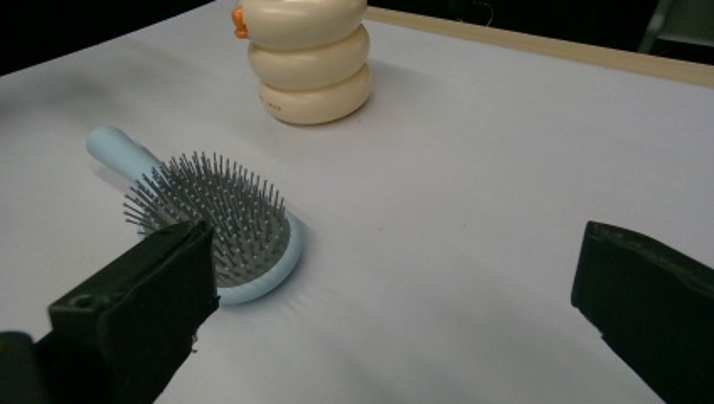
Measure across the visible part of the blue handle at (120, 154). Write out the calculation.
True span: about 2.6 cm
Edges: (111, 167), (131, 140)
Apparent span = sqrt((131 - 111)^2 + (167 - 140)^2) = 34 px
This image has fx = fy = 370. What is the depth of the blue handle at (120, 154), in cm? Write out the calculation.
Distance from the camera = focal length * true span / apparent span = 370 * 2.6 / 34 = 28.3 cm
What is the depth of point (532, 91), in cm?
32.0
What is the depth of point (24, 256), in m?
0.244
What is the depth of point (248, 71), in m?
0.412
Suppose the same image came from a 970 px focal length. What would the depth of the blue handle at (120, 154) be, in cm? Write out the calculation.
Distance from the camera = focal length * true span / apparent span = 970 * 2.6 / 34 = 74.2 cm
